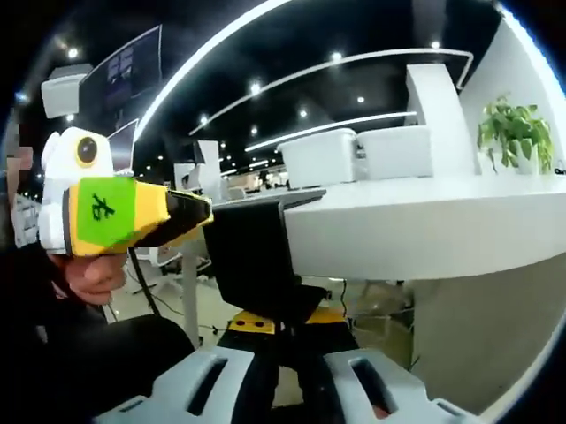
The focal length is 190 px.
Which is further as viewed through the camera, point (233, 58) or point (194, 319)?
point (233, 58)

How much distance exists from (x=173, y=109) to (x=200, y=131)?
1300 millimetres

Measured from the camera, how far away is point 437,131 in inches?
77.56

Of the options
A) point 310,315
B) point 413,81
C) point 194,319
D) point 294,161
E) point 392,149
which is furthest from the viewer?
point 413,81

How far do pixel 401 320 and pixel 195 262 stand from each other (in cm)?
106.2

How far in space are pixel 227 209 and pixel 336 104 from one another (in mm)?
4742

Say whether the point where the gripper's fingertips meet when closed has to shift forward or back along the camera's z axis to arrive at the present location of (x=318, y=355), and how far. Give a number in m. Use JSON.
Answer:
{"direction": "back", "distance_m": 0.071}

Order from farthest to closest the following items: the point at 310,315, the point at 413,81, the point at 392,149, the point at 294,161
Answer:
the point at 413,81, the point at 294,161, the point at 392,149, the point at 310,315

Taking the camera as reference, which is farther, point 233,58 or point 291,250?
point 233,58

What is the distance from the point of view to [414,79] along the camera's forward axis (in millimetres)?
1933

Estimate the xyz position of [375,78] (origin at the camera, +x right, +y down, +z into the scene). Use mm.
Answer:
(1685, -2719, 2731)

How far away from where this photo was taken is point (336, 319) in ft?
0.27

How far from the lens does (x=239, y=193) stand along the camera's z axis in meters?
3.18

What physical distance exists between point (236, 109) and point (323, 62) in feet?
7.33

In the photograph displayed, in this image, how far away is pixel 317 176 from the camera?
3.188 ft

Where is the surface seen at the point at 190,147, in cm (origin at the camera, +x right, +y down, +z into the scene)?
(-110.4, -72.6, 173.5)

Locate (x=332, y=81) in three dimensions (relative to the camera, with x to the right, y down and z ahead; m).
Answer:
(0.829, -2.636, 2.985)

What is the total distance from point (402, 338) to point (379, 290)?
492mm

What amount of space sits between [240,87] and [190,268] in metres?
3.46

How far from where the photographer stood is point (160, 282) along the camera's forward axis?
1384 mm

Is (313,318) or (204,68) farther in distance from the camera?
(204,68)

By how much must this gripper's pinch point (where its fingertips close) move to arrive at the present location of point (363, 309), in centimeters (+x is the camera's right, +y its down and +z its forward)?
(42.7, 52.9, 83.2)

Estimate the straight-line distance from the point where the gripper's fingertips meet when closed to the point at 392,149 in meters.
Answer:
0.85

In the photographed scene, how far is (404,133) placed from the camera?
0.69 meters

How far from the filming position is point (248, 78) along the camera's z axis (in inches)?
102.95

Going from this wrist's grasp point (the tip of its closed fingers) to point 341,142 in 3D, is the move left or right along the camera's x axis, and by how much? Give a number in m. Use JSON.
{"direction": "right", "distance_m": 0.237}

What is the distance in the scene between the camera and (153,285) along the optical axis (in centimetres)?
135.5
